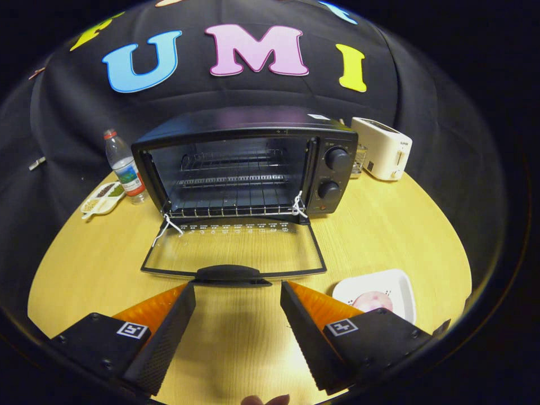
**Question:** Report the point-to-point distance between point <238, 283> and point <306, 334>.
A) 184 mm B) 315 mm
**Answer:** A

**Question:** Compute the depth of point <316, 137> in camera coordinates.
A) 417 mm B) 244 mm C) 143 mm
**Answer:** B

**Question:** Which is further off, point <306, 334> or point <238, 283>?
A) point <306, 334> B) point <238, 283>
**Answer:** B

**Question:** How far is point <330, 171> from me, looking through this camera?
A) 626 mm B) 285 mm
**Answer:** B

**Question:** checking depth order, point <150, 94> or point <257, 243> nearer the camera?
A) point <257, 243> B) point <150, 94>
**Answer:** A

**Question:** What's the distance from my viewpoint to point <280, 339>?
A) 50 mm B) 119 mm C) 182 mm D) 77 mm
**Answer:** C

